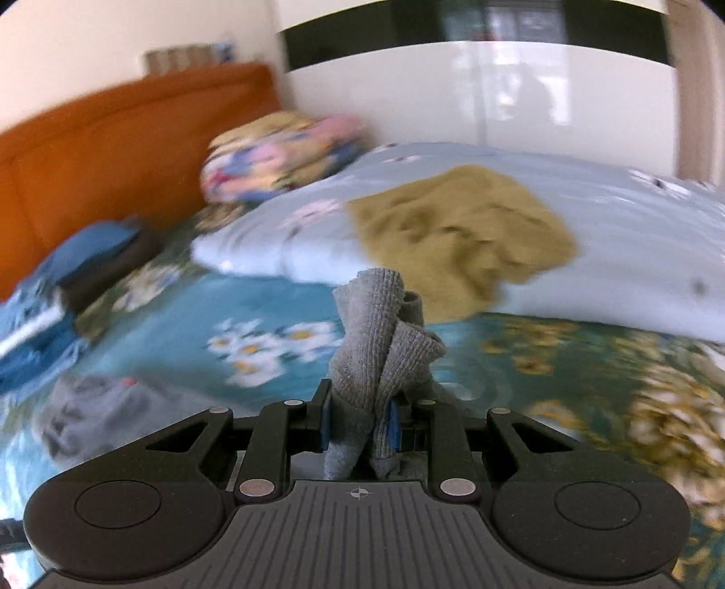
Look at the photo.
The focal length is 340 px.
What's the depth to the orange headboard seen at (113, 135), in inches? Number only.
31.3
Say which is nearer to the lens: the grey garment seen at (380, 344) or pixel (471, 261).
grey garment seen at (380, 344)
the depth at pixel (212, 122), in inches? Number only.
44.9
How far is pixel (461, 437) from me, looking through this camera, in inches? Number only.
3.0
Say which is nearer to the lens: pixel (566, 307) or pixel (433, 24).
pixel (566, 307)
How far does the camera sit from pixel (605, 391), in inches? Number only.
11.0
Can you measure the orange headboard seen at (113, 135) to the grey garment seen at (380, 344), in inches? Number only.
48.3
